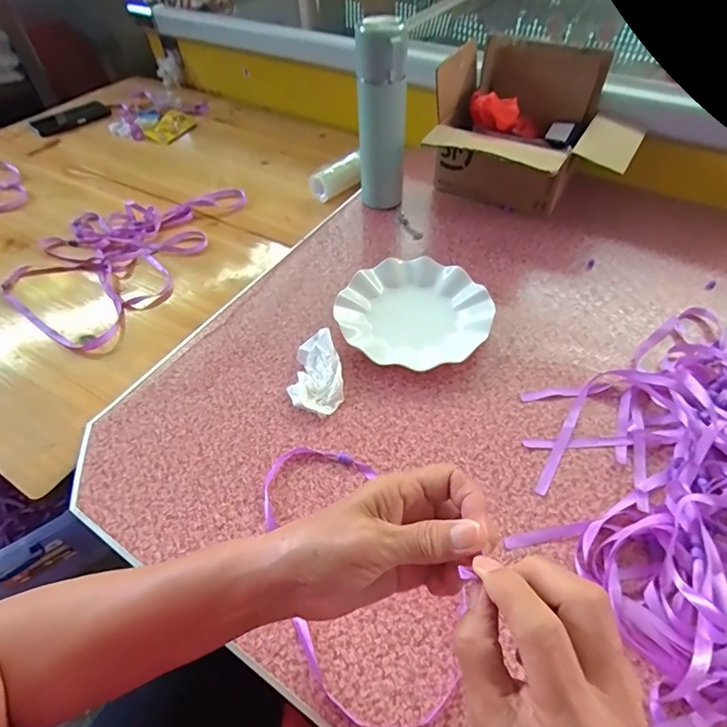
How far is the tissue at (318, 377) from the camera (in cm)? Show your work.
Edge pixels: (321, 328), (321, 416)
Physical size ≈ 9.9 cm
Size in the image = 416 - 328 = 88 px
Focal length ≈ 440 px
Distance from the camera = focal length × physical size / size in the image = 440 × 9.9 / 88 = 49.5 cm
